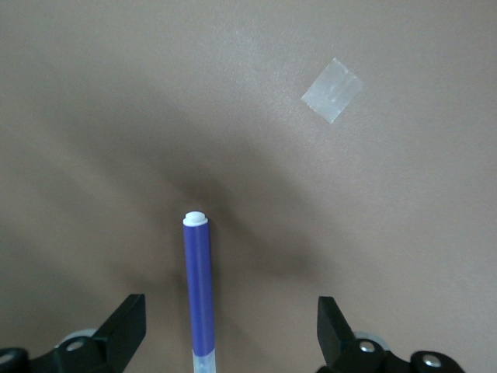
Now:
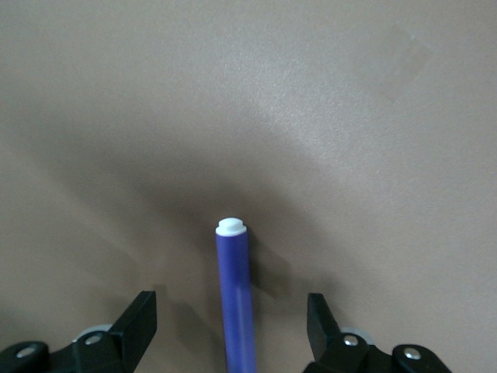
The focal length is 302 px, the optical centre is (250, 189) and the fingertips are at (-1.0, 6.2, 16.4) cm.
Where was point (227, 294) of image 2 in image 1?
[191, 280]
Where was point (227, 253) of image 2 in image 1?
[191, 241]
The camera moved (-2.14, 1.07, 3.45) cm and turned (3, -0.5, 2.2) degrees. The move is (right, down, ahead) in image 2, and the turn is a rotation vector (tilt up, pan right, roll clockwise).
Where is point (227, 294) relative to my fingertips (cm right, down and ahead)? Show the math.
Match in image 1: (191, 280)
Lens distortion: small
With the camera's turn undone = (191, 280) rotated by (-3, 0.5, -2.2) degrees = (197, 300)
Parallax in x = 197 - 227 = -30 px
Pixels from centre = 197 - 250 = -53 px
Depth = (focal length · move right - pixels from centre · move ahead) / parallax = (302 · (-2.14) - (-53) · 3.45) / (-30) = (-646.28 - (-182.85)) / (-30) = -463.43 / (-30) = 15.4 cm
Right of the camera = (x - centre x) · depth / focal length = (227 - 250) · 15.4 / 302 = -1.2 cm
Down from the camera = (y - centre y) · depth / focal length = (294 - 189) · 15.4 / 302 = 5.4 cm
From the fingertips = (right, down, depth) - fingertips = (-1.2, 5.4, 15.4) - (-1.0, 6.2, 16.4) = (-0.2, -0.8, -1.0) cm
If I closed now, would that point be between the fingertips? yes
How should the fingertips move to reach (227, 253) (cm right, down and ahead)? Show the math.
Match in image 1: (191, 241)
Lens distortion: small
With the camera's turn undone = (191, 241) rotated by (-3, 0.5, -2.2) degrees = (195, 260)
Parallax in x = 195 - 227 = -32 px
Pixels from centre = 195 - 250 = -55 px
Depth = (focal length · move right - pixels from centre · move ahead) / parallax = (302 · (-2.14) - (-55) · 3.45) / (-32) = (-646.28 - (-189.75)) / (-32) = -456.53 / (-32) = 14.3 cm
Right of the camera = (x - centre x) · depth / focal length = (227 - 250) · 14.3 / 302 = -1.1 cm
Down from the camera = (y - centre y) · depth / focal length = (253 - 189) · 14.3 / 302 = 3.0 cm
From the fingertips = (right, down, depth) - fingertips = (-1.1, 3.0, 14.3) - (-1.0, 6.2, 16.4) = (-0.1, -3.2, -2.1) cm
If I closed now, would that point be between the fingertips? no
